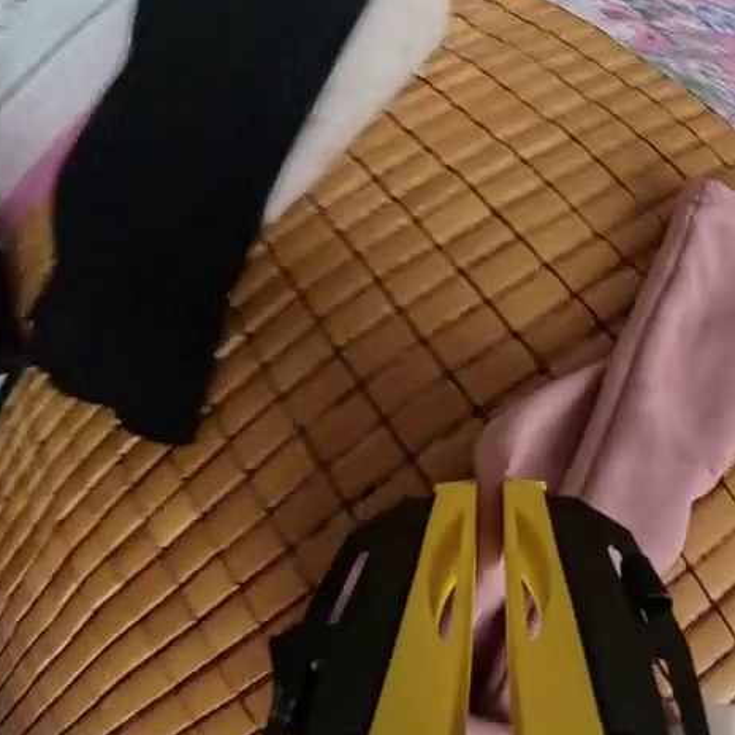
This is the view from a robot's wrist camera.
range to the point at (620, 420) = 14.3 centimetres
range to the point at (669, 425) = 13.9 centimetres
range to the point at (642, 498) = 13.2 centimetres
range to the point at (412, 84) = 27.5 centimetres
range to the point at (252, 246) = 24.0 centimetres
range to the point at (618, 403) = 14.5 centimetres
